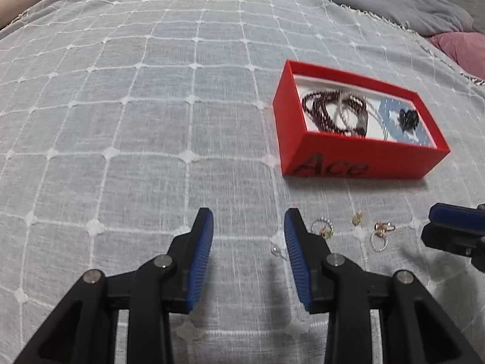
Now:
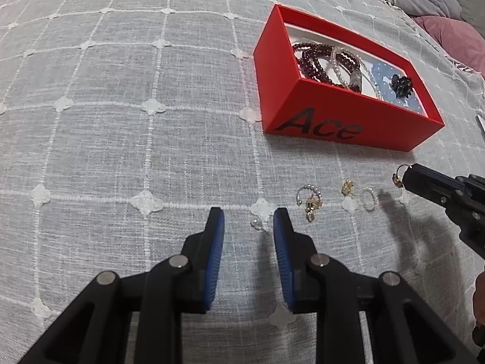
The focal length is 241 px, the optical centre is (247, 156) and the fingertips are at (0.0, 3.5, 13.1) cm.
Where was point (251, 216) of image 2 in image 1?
[271, 245]
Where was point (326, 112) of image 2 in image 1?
[333, 156]
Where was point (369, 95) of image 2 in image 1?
[372, 136]
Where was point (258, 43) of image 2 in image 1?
[276, 95]
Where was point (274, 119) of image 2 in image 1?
[290, 164]
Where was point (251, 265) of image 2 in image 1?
[270, 285]
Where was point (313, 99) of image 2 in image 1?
[319, 147]
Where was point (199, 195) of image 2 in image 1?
[228, 228]
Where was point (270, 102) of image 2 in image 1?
[286, 149]
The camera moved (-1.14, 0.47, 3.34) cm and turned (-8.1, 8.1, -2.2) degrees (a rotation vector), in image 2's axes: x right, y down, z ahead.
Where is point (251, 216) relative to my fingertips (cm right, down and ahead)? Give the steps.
Match in image 1: (271, 245)
Lens distortion: small
With the camera's turn undone = (271, 245) rotated by (8.1, -8.1, 2.2) degrees = (234, 208)
Parallax in x = 234 - 251 = -17 px
Pixels from centre = 234 - 247 = -13 px
Depth = (focal length * move right - pixels from centre * move ahead) / parallax = (241 * (-1.14) - (-13) * 3.34) / (-17) = (-274.74 - (-43.42)) / (-17) = -231.32 / (-17) = 13.6 cm
Right of the camera = (x - centre x) * depth / focal length = (251 - 247) * 13.6 / 241 = 0.2 cm
Down from the camera = (y - centre y) * depth / focal length = (216 - 156) * 13.6 / 241 = 3.4 cm
Offset = (right, down, depth) - fingertips = (0.2, 3.4, 13.6) - (0.0, 3.5, 13.1) = (0.2, -0.1, 0.5) cm
Would the fingertips close on that exact spot? maybe
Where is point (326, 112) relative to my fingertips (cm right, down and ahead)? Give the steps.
Match in image 1: (333, 156)
Lens distortion: small
With the camera's turn undone = (333, 156) rotated by (8.1, -8.1, 2.2) degrees = (297, 125)
Parallax in x = 297 - 326 = -29 px
Pixels from centre = 297 - 247 = 50 px
Depth = (focal length * move right - pixels from centre * move ahead) / parallax = (241 * (-1.14) - 50 * 3.34) / (-29) = (-274.74 - 167) / (-29) = -441.74 / (-29) = 15.2 cm
Right of the camera ≈ 5.2 cm
Down from the camera ≈ -2.9 cm
Offset = (right, down, depth) - fingertips = (5.2, -2.9, 15.2) - (0.0, 3.5, 13.1) = (5.2, -6.4, 2.1) cm
Would the fingertips close on that exact spot? no
